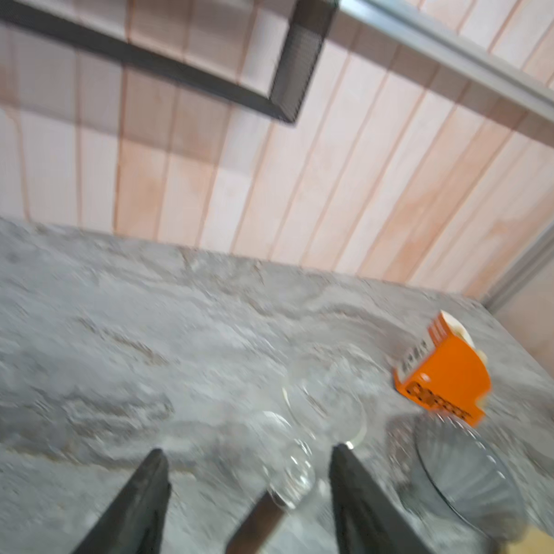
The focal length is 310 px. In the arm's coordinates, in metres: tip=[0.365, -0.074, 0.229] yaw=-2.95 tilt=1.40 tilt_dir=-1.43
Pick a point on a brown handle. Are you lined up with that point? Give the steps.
Brown handle: pixel (258, 526)
Spot straight below the gripper: below the image
Error right in the image ≈ 0.056 m
Error up in the image ≈ 0.034 m
Image right, in the arm's axes = (cos(yaw), sin(yaw)) = (cos(-2.95), sin(-2.95)) = (-0.982, -0.190)
Image up, in the arm's axes = (-sin(yaw), cos(yaw)) = (0.190, -0.982)
Move = error right × image right + error up × image up = 0.056 × (-0.982, -0.190) + 0.034 × (0.190, -0.982) = (-0.049, -0.044) m
Goal = tip + move = (0.365, -0.074) + (-0.049, -0.044) = (0.316, -0.118) m
Length of the move = √((-0.049)² + (-0.044)²) = 0.066 m
Lined up (within 0.02 m)? 0.066 ≥ 0.02, so no
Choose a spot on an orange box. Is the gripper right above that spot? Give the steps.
Orange box: pixel (439, 376)
Spot straight below the gripper: below the image
Error right in the image ≈ 0.329 m
Error up in the image ≈ 0.222 m
Image right, in the arm's axes = (cos(yaw), sin(yaw)) = (cos(-2.95), sin(-2.95)) = (-0.982, -0.190)
Image up, in the arm's axes = (-sin(yaw), cos(yaw)) = (0.190, -0.982)
Move = error right × image right + error up × image up = 0.329 × (-0.982, -0.190) + 0.222 × (0.190, -0.982) = (-0.281, -0.281) m
Goal = tip + move = (0.365, -0.074) + (-0.281, -0.281) = (0.084, -0.355) m
Length of the move = √((-0.281)² + (-0.281)²) = 0.397 m
Lined up (within 0.02 m)? 0.397 ≥ 0.02, so no
